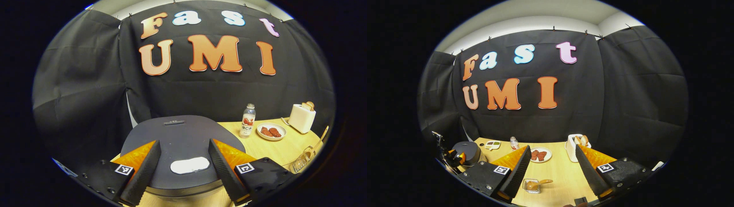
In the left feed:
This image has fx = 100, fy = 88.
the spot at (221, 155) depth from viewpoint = 4 in
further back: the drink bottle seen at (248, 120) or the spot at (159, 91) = the spot at (159, 91)
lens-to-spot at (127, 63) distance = 30 in
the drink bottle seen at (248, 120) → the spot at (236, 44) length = 23 in
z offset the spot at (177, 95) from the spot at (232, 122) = 4 in
